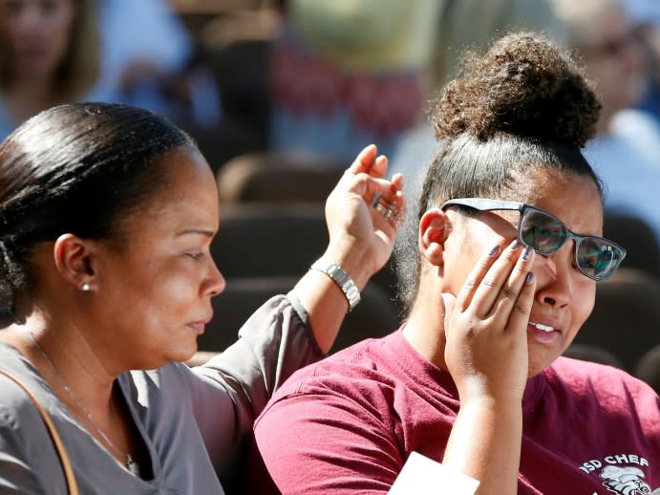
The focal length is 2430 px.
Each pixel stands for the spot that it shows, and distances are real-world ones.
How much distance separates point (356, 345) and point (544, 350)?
46 cm

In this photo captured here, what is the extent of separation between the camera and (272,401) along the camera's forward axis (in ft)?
12.6

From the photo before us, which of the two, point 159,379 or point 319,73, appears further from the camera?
point 319,73

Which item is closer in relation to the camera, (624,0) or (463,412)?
(463,412)

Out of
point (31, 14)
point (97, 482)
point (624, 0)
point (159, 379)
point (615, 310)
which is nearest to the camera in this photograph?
point (97, 482)

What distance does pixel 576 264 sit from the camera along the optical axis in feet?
12.1

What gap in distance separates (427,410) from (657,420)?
1.85 feet

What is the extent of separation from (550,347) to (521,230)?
21 cm

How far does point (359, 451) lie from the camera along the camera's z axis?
3527mm

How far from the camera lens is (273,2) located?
1155 centimetres

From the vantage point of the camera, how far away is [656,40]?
10841mm

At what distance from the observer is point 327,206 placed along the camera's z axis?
4.47 m

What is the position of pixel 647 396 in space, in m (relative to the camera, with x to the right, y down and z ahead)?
(0.54, 0.25, 4.17)

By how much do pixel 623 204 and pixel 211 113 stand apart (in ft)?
11.5

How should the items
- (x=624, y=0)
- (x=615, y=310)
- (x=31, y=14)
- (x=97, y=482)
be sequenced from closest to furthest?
1. (x=97, y=482)
2. (x=615, y=310)
3. (x=31, y=14)
4. (x=624, y=0)

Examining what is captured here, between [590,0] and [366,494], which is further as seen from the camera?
[590,0]

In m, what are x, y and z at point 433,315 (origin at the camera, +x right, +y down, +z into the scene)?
(0.16, 0.11, 3.87)

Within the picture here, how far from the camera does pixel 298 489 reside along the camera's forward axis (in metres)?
3.48

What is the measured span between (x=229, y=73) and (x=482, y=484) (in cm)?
892

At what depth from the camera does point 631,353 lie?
22.3 ft

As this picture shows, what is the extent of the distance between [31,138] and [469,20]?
535cm

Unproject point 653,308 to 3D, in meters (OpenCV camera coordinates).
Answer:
(0.90, 0.17, 6.75)

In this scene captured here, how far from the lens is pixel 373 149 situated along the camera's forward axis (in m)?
4.41
